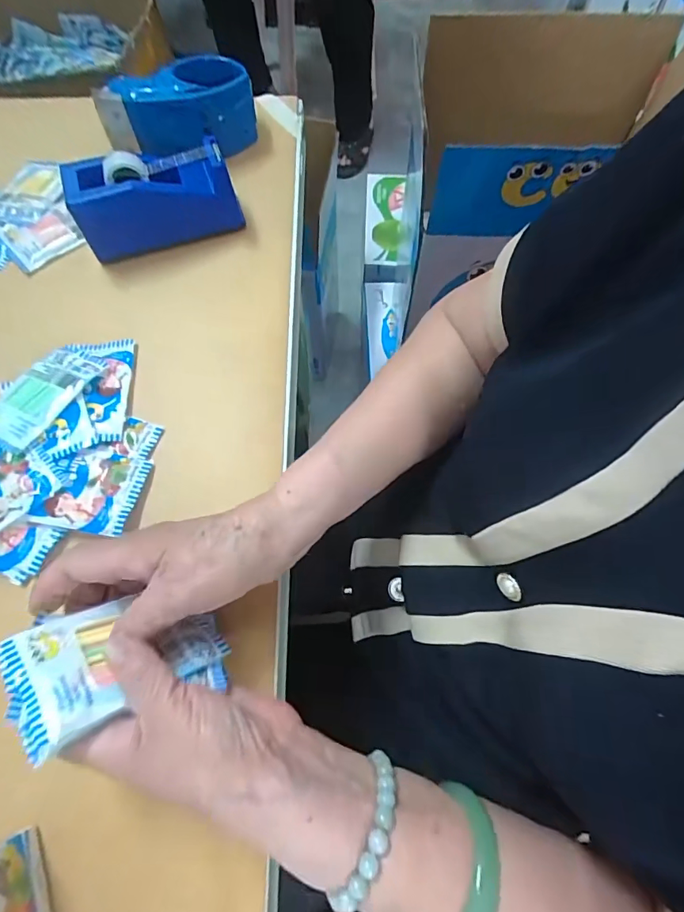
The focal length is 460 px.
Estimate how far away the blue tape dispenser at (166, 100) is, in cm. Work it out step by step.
Edge pixels: (94, 106), (254, 106)
True span ~ 17.3 cm
Span in pixels = 254 - 94 = 160 px
Distance from the camera = focal length * true span / span in pixels = 460 * 17.3 / 160 = 49.7 cm
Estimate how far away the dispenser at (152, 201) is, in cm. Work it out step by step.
Edge pixels: (71, 217), (230, 175)
True span ~ 15.8 cm
Span in pixels = sqrt((230 - 71)**2 + (217 - 175)**2) = 164 px
Distance from the camera = focal length * true span / span in pixels = 460 * 15.8 / 164 = 44.3 cm
